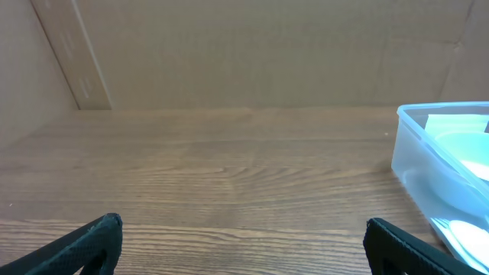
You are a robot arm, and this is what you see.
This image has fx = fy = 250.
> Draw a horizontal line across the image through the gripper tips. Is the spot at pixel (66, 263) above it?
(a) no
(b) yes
a
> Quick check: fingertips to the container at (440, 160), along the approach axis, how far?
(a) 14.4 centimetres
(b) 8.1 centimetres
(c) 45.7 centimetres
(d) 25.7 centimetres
a
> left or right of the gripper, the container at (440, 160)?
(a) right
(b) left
a
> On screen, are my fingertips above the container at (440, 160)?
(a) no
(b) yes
a
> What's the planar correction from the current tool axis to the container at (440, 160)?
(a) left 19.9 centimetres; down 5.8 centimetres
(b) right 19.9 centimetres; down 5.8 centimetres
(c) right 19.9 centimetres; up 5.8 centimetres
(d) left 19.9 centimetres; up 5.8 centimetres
b
